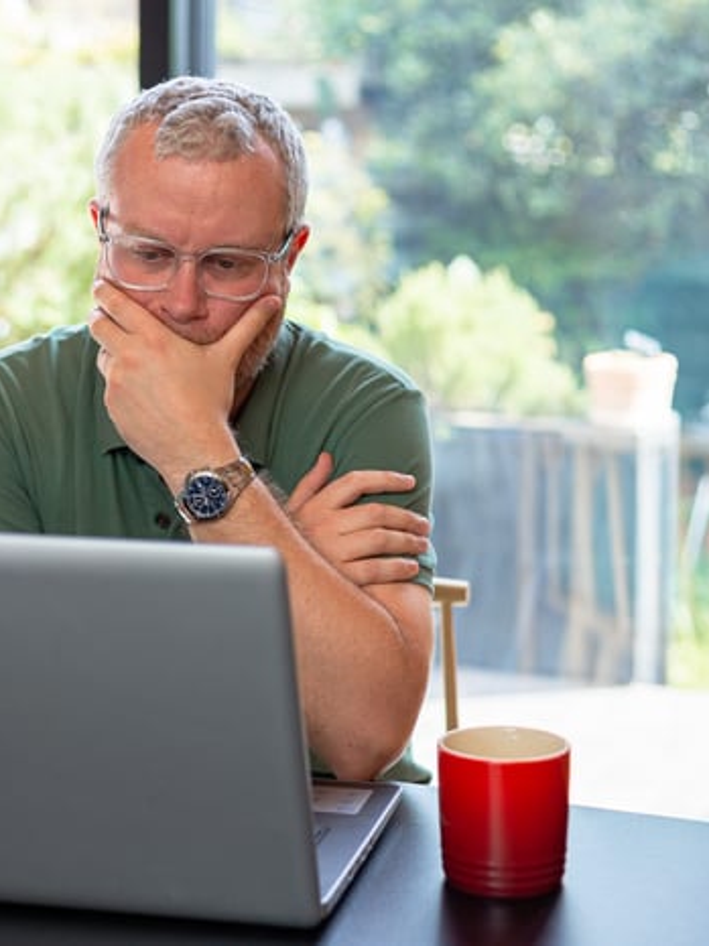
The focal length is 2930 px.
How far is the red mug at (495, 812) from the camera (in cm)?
173.7
